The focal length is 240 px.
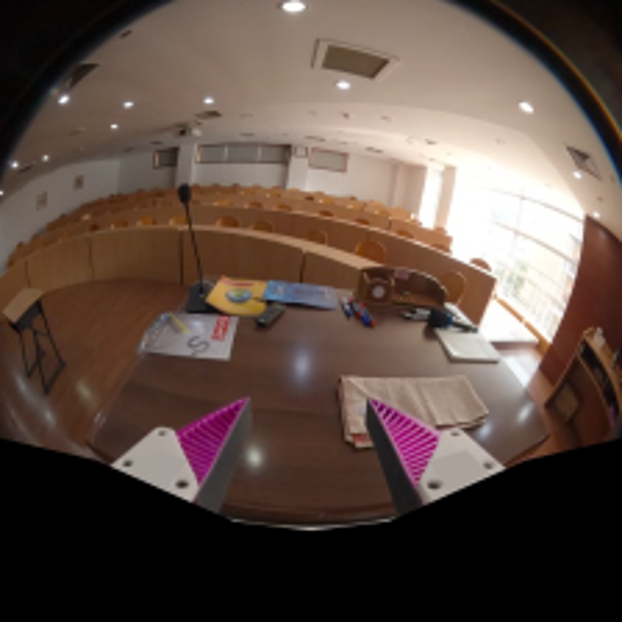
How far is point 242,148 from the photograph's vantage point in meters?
5.85

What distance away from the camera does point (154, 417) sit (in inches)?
14.86

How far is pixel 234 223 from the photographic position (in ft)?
11.09

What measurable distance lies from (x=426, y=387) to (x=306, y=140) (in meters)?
6.04

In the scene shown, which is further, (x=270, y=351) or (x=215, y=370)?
(x=270, y=351)

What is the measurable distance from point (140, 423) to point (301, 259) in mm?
2065

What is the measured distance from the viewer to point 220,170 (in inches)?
241.17

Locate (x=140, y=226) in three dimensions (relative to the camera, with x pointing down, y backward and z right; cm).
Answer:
(-115.8, -257.7, -236.4)

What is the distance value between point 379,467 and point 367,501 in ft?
0.25

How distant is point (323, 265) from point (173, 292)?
1.85 metres

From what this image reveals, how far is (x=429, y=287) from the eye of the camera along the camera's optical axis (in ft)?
3.49

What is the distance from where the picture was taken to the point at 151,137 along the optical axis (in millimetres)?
3112

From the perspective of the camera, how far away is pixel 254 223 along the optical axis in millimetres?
3373

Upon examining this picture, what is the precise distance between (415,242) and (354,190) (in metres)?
4.35

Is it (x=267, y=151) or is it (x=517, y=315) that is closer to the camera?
(x=517, y=315)

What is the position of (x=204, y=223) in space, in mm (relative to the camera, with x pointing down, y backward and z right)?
(-1469, -3656, -1819)

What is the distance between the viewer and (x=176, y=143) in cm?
443.7

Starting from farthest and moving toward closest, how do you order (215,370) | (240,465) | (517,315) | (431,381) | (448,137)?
(517,315), (448,137), (431,381), (215,370), (240,465)

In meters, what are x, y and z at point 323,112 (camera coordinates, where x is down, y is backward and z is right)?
(-2.709, -2.489, 0.165)

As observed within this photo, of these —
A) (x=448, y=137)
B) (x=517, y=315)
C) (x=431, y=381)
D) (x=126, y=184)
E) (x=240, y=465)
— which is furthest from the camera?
(x=126, y=184)

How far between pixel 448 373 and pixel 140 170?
28.721ft

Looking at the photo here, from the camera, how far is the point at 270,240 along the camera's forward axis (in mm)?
2381
